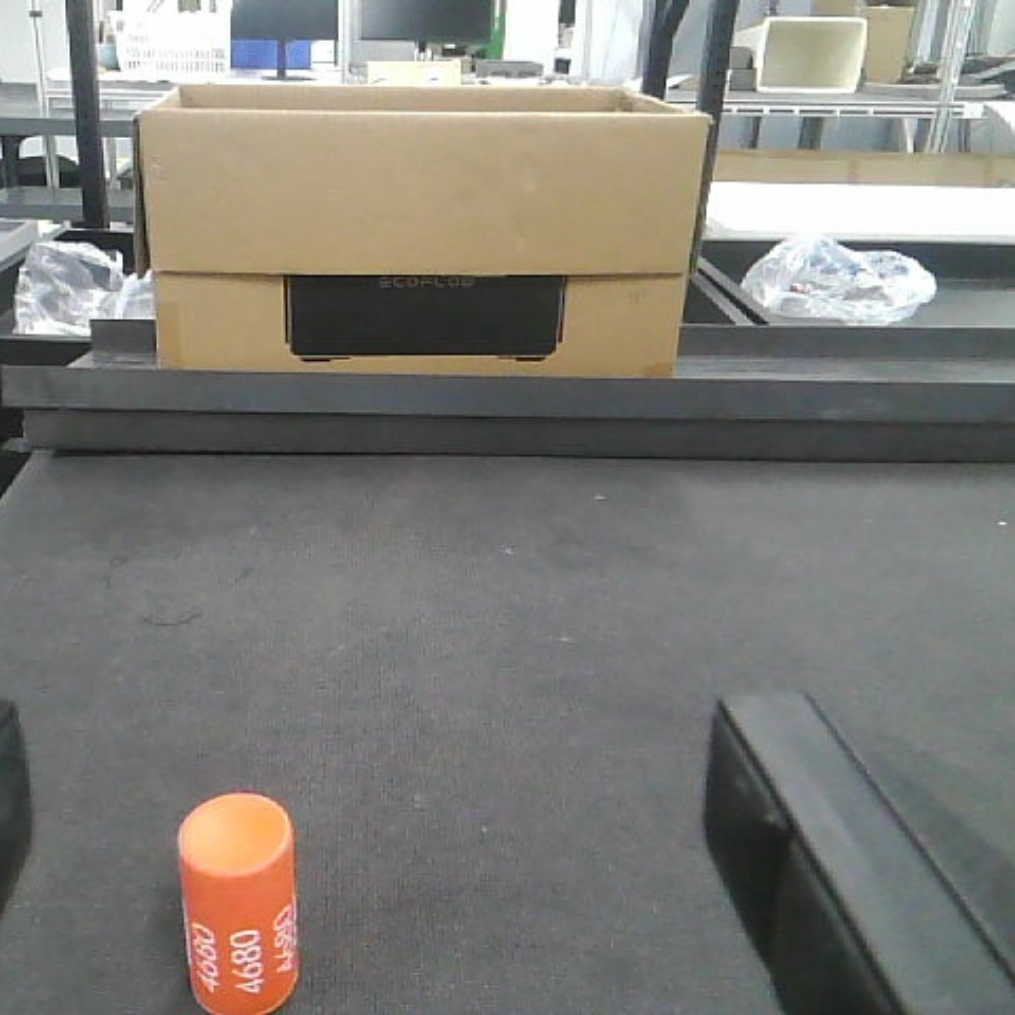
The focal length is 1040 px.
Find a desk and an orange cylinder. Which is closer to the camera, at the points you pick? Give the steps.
Desk: at (550, 614), depth ≈ 70.5 cm
Orange cylinder: at (237, 903), depth ≈ 40.1 cm
Compare the depths: 40.1 < 70.5
Answer: orange cylinder
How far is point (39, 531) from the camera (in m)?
0.81
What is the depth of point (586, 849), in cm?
51.5
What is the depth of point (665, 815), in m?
0.54
